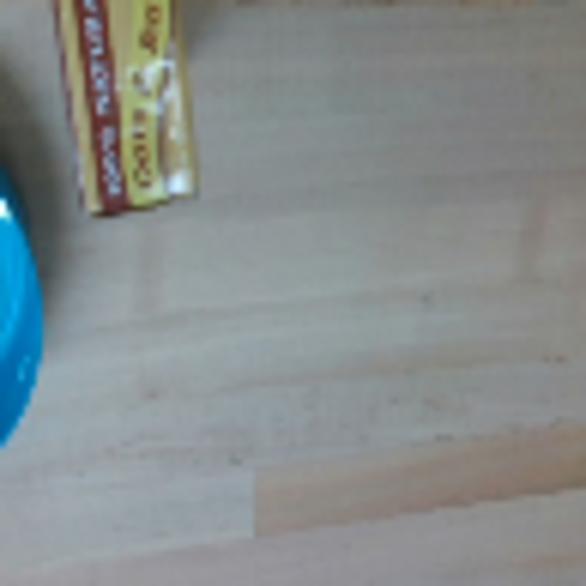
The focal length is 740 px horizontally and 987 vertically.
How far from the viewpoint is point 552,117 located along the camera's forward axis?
355 millimetres

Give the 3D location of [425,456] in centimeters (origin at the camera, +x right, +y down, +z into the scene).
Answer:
(7.1, 6.5, 39.8)

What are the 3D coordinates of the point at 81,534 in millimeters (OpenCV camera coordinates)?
(-105, 90, 376)

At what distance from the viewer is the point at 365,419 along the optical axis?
15.15 inches

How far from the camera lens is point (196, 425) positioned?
0.369 metres

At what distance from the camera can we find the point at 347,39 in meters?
0.328

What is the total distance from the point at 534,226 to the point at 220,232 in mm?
157

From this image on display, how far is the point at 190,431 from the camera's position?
370mm

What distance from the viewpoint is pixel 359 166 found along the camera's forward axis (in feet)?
1.138

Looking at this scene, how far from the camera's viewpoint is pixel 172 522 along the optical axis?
15.00 inches

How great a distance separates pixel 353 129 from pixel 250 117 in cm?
4.7

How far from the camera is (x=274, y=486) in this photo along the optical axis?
38.6 centimetres

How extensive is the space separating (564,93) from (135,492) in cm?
25.3

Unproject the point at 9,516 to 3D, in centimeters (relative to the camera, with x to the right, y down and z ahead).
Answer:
(-13.7, 8.1, 36.8)

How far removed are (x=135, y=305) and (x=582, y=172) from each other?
0.729ft

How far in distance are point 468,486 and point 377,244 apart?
0.400 feet

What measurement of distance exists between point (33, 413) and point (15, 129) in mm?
100

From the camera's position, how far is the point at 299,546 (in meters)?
0.399
